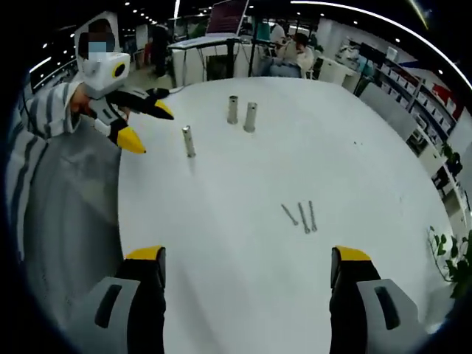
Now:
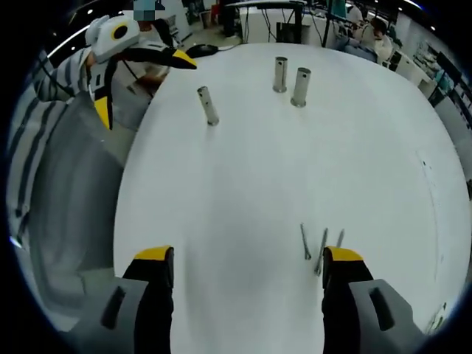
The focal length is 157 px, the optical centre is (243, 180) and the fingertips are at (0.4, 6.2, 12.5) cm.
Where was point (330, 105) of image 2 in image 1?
[273, 126]
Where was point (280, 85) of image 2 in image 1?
[234, 117]
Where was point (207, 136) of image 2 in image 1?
[190, 167]
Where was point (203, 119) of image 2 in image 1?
[181, 153]
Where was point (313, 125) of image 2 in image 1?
[265, 143]
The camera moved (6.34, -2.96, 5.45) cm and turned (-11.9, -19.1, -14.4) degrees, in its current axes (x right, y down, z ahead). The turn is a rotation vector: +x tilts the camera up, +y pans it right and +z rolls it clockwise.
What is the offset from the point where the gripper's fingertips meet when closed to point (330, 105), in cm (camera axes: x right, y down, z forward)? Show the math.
Same point in image 1: (273, 126)
Lens distortion: too large to triangulate
Depth ≈ 22.1 cm
Right of the camera ≈ 15.1 cm
Down from the camera ≈ -13.0 cm
Offset = (right, down, depth) − fingertips = (15.1, -13.0, 22.1) − (0.4, 6.2, 12.5) = (14.7, -19.2, 9.6) cm
If I closed now, would that point be between the fingertips? no
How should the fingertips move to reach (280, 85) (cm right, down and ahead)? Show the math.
Same point in image 1: (234, 117)
Lens distortion: too large to triangulate
Depth ≈ 22.8 cm
Right of the camera ≈ 6.3 cm
Down from the camera ≈ -16.4 cm
Offset = (right, down, depth) − fingertips = (6.3, -16.4, 22.8) − (0.4, 6.2, 12.5) = (5.9, -22.6, 10.3) cm
If I closed now, would that point be between the fingertips? no
